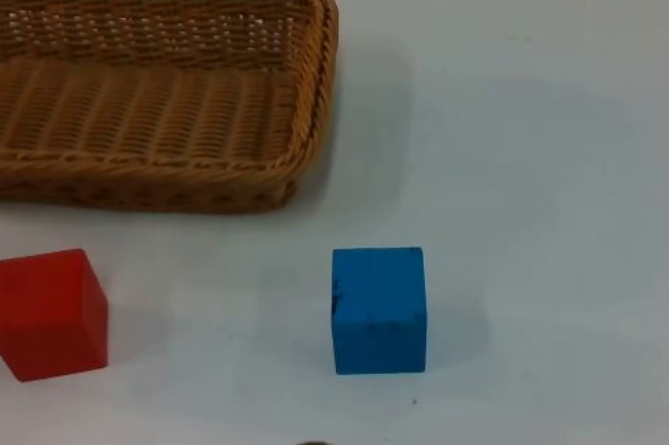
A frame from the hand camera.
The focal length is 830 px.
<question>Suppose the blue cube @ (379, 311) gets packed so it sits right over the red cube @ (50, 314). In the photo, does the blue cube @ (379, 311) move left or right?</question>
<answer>Left.</answer>
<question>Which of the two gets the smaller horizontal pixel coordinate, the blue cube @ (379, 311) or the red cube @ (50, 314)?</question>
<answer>The red cube.</answer>
